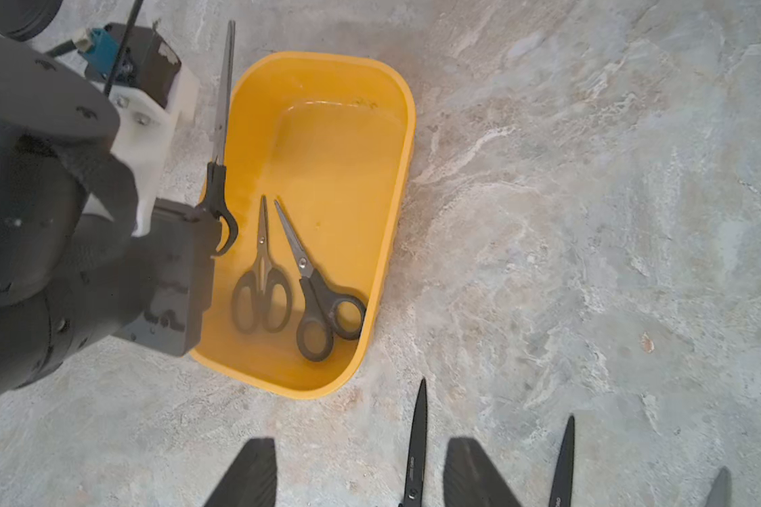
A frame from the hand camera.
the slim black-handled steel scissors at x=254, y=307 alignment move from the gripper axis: Left by 9.9 cm, down by 18.6 cm.
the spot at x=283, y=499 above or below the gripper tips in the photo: Below.
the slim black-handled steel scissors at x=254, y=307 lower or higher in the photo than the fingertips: Higher.
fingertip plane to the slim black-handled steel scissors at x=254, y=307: 27.2 cm.
